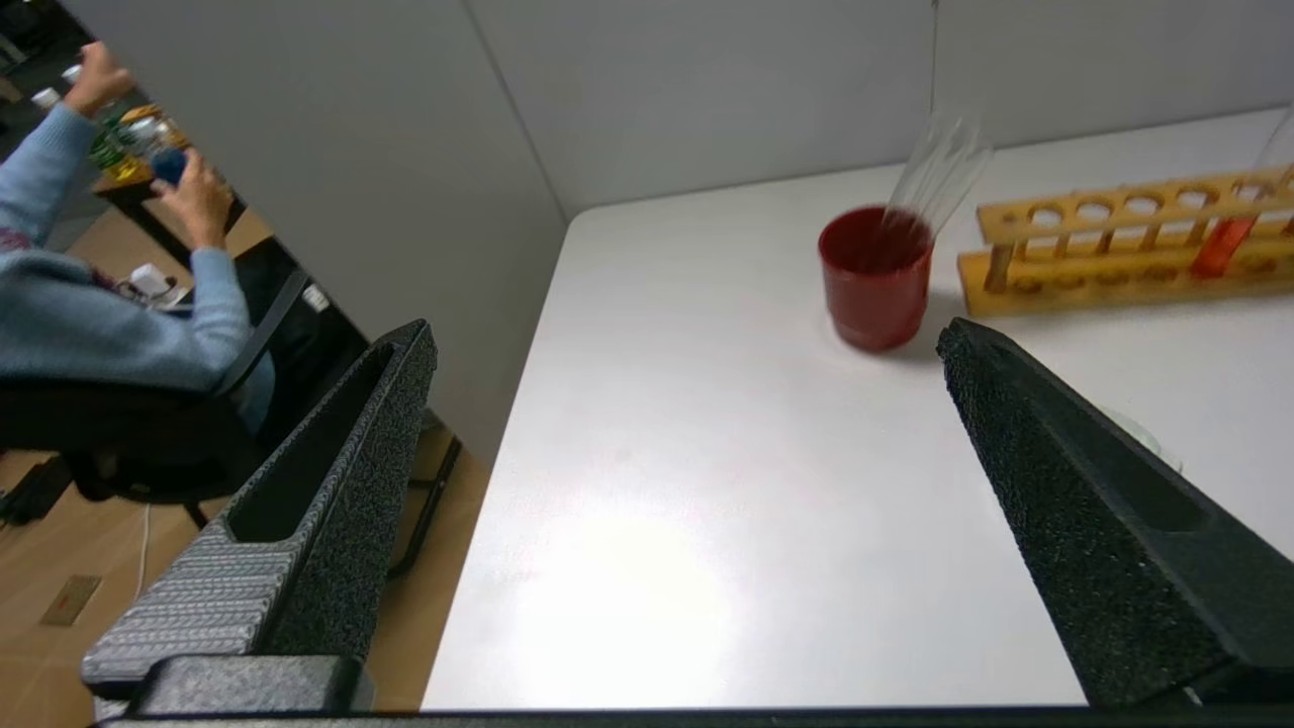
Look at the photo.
**For the red cup at (x=873, y=259), is its width over 3 centimeters?
[1] No
[2] Yes**
[2] Yes

**Need depth of the red cup at (x=873, y=259) from the camera.
[1] 83 centimeters
[2] 52 centimeters
[3] 20 centimeters
[4] 32 centimeters**
[2] 52 centimeters

**How much does the red cup at (x=873, y=259) measure along its longest side?
[1] 8 centimeters
[2] 5 centimeters
[3] 16 centimeters
[4] 11 centimeters**
[4] 11 centimeters

